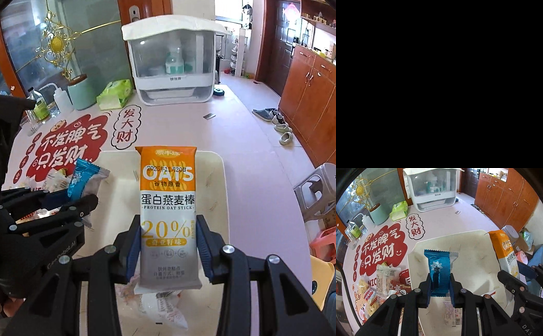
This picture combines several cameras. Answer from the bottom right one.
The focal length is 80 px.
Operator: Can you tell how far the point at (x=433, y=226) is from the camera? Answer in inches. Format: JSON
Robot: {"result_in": 13.8}
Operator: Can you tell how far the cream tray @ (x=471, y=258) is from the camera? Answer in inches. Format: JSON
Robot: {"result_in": 10.5}
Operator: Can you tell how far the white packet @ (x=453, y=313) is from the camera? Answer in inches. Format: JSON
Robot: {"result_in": 6.3}
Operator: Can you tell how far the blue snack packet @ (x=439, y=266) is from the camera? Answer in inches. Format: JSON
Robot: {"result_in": 4.1}
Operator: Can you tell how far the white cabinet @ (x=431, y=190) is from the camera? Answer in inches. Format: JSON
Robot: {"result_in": 12.1}
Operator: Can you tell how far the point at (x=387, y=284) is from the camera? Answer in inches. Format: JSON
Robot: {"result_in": 7.6}
